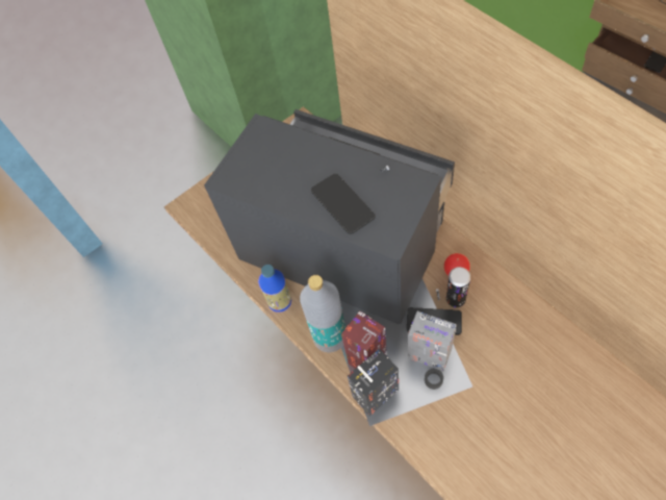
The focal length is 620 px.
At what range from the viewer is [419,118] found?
1.813 m

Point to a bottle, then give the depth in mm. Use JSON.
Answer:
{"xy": [275, 289], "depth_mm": 1547}

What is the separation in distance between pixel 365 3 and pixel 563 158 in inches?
26.60

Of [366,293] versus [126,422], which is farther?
[126,422]

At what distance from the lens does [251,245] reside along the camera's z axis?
1.619 meters

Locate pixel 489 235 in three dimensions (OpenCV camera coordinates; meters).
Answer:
(0.496, -0.044, 1.937)

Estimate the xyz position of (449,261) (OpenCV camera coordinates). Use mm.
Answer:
(305, 32, 1614)

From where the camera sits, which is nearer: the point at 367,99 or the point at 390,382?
the point at 390,382

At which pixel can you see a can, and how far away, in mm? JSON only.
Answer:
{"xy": [458, 286], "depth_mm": 1501}

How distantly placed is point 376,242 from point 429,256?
0.349m

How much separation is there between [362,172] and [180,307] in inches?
50.20

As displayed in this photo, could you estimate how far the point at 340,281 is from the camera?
5.068 feet

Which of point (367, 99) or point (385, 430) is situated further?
point (367, 99)

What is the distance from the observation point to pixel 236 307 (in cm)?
242.2

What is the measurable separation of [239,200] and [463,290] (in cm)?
58.2

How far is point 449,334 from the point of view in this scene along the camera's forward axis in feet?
4.611

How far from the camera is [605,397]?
145.4 centimetres

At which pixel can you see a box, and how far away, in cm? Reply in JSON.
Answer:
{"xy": [363, 339], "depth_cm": 138.1}

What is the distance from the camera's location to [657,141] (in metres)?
1.178

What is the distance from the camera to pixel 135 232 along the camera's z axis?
2.645 metres
